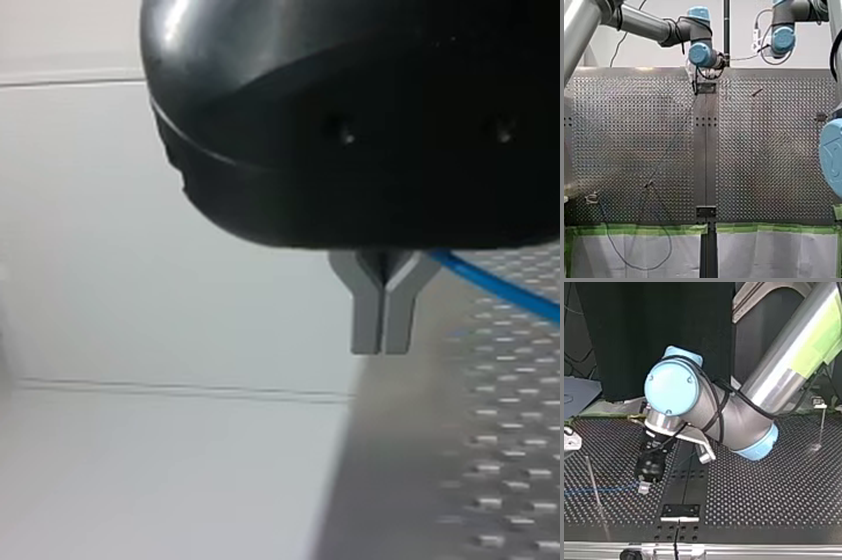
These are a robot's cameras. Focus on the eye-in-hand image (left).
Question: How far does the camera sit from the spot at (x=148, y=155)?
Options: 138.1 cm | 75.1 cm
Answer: 138.1 cm

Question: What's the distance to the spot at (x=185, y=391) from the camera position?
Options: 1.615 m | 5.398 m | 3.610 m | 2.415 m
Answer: 1.615 m

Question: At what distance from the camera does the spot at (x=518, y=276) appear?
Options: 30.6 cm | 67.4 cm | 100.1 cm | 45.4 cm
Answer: 45.4 cm

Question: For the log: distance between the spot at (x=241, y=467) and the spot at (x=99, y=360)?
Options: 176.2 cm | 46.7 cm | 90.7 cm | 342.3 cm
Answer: 46.7 cm

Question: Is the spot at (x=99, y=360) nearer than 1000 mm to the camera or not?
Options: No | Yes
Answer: No

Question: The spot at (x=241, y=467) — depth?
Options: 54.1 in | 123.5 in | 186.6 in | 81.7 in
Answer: 54.1 in

